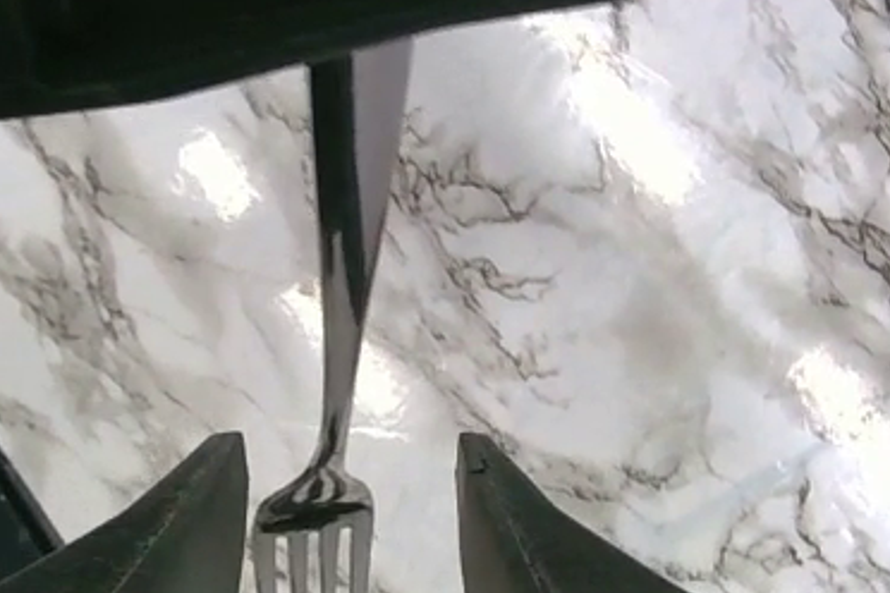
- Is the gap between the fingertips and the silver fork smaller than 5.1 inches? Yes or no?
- yes
